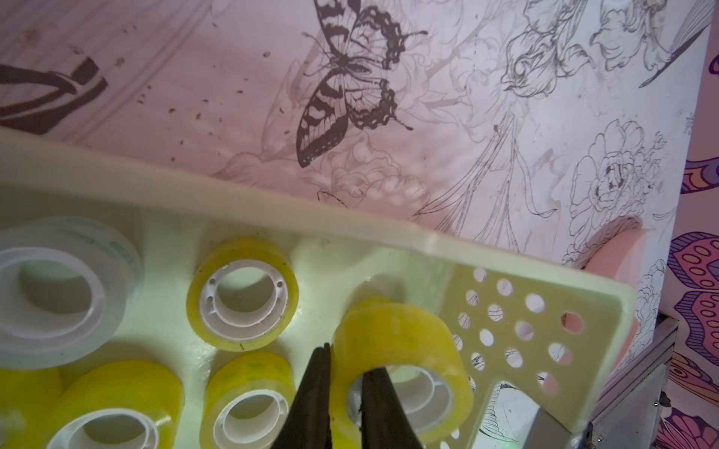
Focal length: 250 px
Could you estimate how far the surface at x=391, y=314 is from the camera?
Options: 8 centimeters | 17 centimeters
8 centimeters
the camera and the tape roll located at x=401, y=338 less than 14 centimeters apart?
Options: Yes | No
Yes
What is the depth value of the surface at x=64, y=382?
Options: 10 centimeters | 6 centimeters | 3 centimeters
10 centimeters
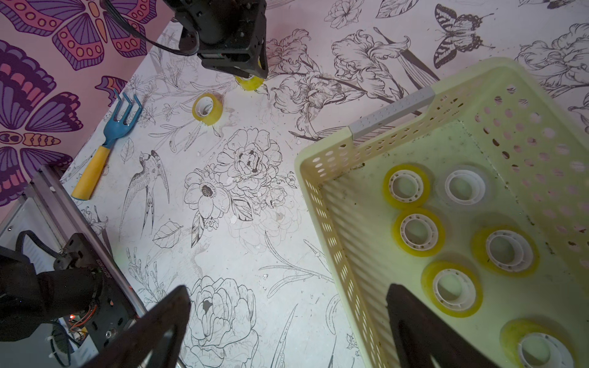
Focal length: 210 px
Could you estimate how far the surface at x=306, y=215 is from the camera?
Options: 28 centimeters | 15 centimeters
28 centimeters
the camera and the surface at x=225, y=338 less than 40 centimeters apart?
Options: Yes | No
Yes
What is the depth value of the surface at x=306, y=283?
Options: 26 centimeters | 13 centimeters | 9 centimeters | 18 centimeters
26 centimeters
